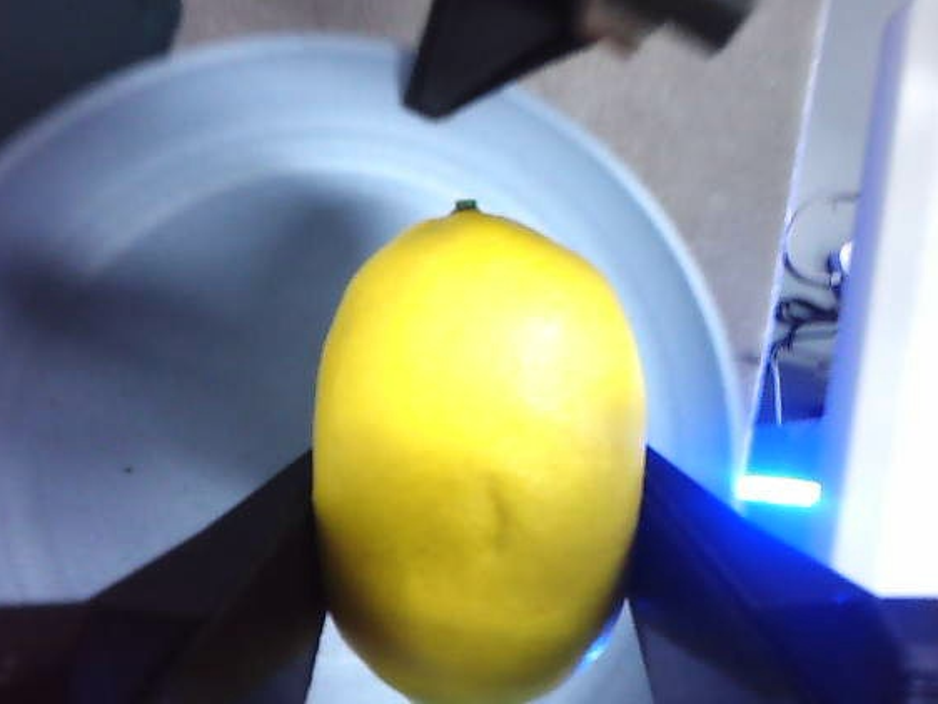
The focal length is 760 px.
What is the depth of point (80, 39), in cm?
30.5
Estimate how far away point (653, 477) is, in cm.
12.0
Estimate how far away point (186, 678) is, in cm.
8.0
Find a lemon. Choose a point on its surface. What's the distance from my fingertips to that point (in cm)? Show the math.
Where the fingertips would meet: at (476, 457), depth ≈ 13.3 cm
Lemon: at (481, 402), depth ≈ 9.8 cm
Forward = object depth - fingertip depth = 9.8 - 13.3 = -3.5 cm
Right of the fingertips ≈ 0.1 cm
Down from the fingertips ≈ -1.4 cm
Straight-line distance = √(forward² + right² + down²) = √((-3.5)² + 0.1² + (-1.4)²) = 3.8 cm
